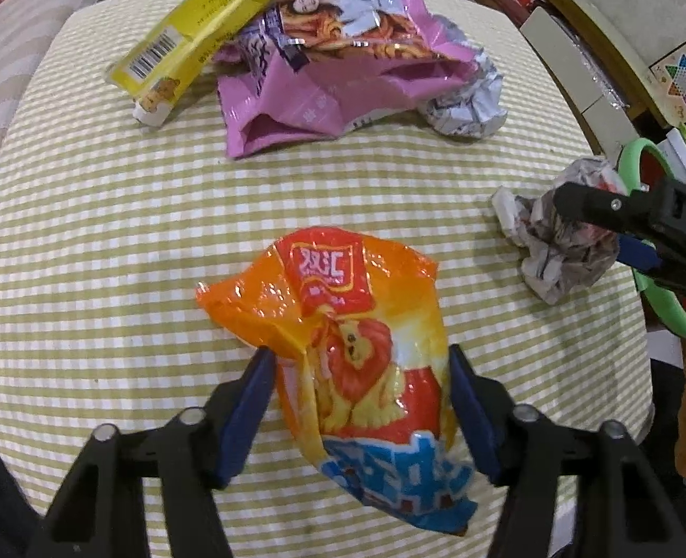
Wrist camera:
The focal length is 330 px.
Input: Checking: how far is the yellow pack seen at 189,43 from my camera right now? A rough figure will do. Tell me briefly.
Output: Roughly 127 millimeters.
Input: Which is at less depth: pixel 418,29 or the crumpled white wrapper seen at 468,101? Answer in a sentence.
Output: Pixel 418,29 is in front.
Input: What is the distance between the camera and the pink bag seen at 321,96? A rough figure will do. Tell me briefly.
Output: 142 millimeters from the camera.
Input: I need to know: is the checked tablecloth seen at 99,254 nearer the camera than pixel 490,258 is? Answer yes or no.
Output: yes
Input: Estimate, in the real 3D scene, the distance from the checked tablecloth seen at 99,254 to the yellow pack seen at 189,43. A rough figure will do. Tell me briefly.
Output: Just about 122 millimeters.
Input: What's the camera's distance to the orange snack bag seen at 363,359? A rough figure will do. Tell me briefly.
Output: Depth: 100 millimeters.
Input: Can you measure the orange snack bag seen at 363,359 to the pink bag seen at 321,96? A rough figure will do. Answer in a sentence.
Output: It comes to 124 millimeters.
Input: distance camera pixel 205,318
A rough figure will do. Tell me briefly.
Output: Looks like 140 millimeters.
